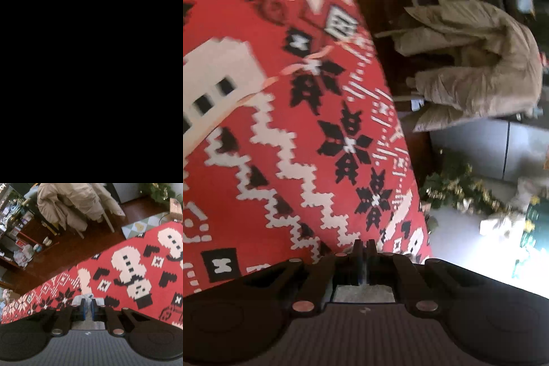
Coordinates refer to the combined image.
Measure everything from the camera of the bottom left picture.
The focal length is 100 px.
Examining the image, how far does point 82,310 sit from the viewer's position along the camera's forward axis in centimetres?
9.0

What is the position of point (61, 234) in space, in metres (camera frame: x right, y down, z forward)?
(-0.439, -0.581, 1.407)

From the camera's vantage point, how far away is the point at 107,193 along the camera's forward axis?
611 mm

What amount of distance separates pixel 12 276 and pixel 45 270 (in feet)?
4.516

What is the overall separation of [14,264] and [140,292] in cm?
222.7

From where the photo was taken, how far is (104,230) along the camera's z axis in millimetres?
1033

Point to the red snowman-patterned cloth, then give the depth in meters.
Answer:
(155, 281), 0.173 meters

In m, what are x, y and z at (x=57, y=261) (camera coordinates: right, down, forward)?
(-0.413, -0.156, 1.222)

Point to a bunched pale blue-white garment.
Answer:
(87,296)

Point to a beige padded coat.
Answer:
(70, 204)

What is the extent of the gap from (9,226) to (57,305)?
1683mm

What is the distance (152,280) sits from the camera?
177mm

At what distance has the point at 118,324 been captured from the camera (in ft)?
0.200

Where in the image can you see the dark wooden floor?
(58,256)

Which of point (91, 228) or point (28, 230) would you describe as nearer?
point (91, 228)

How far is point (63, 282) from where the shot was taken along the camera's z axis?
292mm

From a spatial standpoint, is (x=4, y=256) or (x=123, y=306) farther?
(x=4, y=256)

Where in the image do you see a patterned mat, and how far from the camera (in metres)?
[138, 226], 0.823 metres

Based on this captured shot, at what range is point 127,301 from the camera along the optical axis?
18.7 cm

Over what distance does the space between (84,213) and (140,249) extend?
67.2cm

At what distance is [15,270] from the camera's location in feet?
6.521

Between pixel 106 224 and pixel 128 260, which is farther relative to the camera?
pixel 106 224
